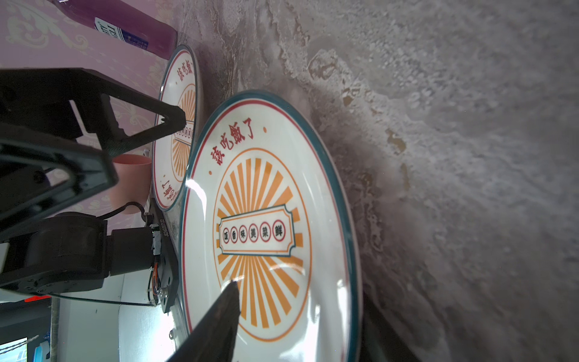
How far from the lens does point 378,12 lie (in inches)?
3.81

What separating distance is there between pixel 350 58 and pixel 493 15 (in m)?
0.05

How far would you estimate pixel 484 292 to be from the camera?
2.56 inches

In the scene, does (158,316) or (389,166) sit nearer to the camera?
(389,166)

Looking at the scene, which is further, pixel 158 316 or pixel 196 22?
pixel 158 316

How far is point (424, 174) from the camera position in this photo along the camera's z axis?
0.08 meters

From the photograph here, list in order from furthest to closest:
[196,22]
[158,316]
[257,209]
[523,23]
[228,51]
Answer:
[158,316], [196,22], [228,51], [257,209], [523,23]

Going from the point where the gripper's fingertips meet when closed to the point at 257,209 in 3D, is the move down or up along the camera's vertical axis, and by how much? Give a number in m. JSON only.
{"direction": "up", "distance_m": 0.029}

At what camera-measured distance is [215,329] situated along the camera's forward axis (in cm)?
6.7

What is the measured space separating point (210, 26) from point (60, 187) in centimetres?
24.5

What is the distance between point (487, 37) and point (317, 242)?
9.7cm

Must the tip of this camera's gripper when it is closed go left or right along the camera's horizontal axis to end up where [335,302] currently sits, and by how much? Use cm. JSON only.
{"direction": "right", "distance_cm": 2.0}

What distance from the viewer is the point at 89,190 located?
3.49 inches

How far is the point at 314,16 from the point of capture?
12.6cm

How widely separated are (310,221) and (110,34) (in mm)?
429

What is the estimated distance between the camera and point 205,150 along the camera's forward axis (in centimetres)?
18.1

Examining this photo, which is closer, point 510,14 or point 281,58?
point 510,14

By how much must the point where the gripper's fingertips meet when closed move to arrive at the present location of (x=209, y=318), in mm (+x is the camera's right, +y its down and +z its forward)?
(-27, -4, -24)

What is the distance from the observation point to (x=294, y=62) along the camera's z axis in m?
0.14

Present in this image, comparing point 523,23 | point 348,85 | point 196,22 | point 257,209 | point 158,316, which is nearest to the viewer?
point 523,23

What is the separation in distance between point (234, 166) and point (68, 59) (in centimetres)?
51.8

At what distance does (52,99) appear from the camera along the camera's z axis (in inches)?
5.46

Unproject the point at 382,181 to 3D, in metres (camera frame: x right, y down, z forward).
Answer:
(0.040, 0.002, 0.090)

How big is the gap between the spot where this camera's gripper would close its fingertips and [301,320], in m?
0.03

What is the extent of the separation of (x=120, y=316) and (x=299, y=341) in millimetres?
850

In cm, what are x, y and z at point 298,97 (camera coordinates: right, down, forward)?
(0.5, -4.8, 13.2)

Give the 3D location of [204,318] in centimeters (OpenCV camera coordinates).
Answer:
(-3.0, 4.6, 7.1)
